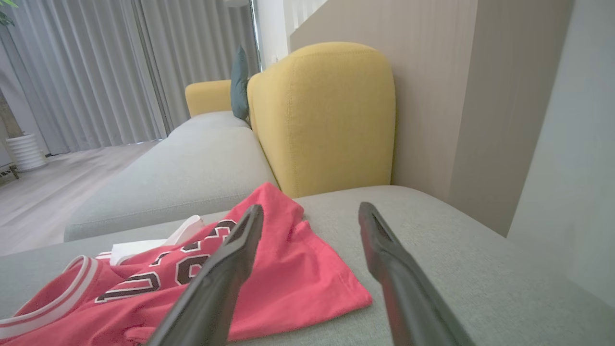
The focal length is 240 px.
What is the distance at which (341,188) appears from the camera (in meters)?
0.637

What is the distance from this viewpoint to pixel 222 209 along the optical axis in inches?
24.56

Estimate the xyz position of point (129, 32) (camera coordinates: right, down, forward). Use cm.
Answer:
(-222.7, -198.9, 284.7)

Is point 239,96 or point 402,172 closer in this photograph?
point 402,172

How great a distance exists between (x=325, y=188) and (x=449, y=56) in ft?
1.260

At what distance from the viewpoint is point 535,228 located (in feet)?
1.896

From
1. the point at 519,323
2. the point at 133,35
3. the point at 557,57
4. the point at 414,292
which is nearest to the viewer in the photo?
the point at 414,292

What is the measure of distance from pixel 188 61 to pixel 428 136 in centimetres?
361.5

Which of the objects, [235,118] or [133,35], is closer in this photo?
[235,118]

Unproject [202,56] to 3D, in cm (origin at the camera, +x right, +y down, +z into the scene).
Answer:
(-142.5, -184.0, 318.2)

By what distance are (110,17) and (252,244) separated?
4.159 metres

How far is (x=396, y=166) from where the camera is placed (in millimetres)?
677

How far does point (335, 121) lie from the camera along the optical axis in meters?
0.562

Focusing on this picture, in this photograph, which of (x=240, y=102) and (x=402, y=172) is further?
(x=240, y=102)

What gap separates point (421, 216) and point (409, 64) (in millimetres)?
389

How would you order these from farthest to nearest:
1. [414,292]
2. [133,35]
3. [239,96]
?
[133,35] → [239,96] → [414,292]

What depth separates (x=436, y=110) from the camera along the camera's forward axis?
0.510m

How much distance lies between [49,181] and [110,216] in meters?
2.311

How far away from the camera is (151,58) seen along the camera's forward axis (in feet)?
9.908

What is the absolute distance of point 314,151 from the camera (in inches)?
22.79

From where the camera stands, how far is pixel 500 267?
286mm

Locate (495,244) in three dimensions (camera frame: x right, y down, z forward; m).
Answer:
(0.266, 0.074, 0.328)

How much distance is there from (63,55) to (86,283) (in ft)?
13.563
